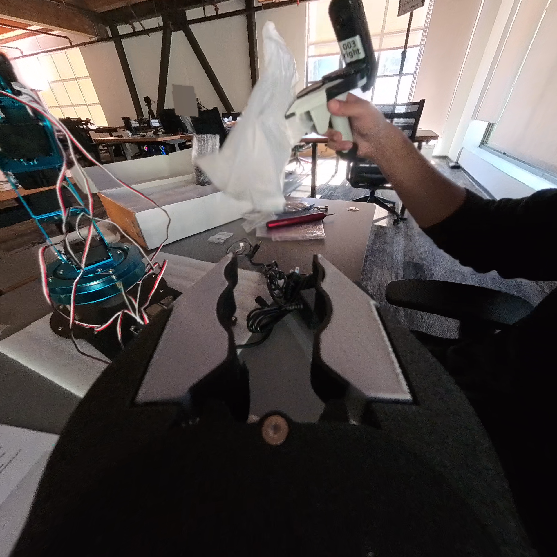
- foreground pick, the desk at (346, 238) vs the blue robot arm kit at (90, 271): The blue robot arm kit.
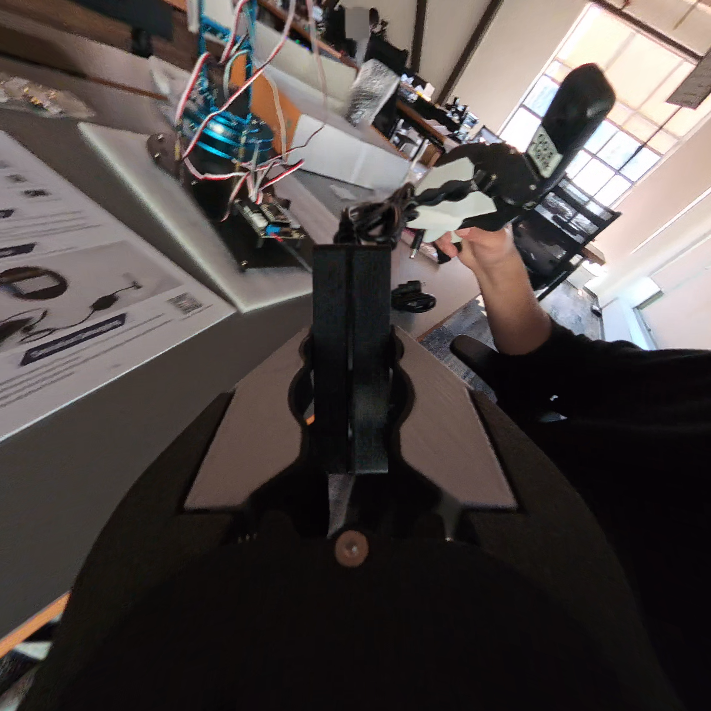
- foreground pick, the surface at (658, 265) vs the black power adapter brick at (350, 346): The black power adapter brick at (350, 346).
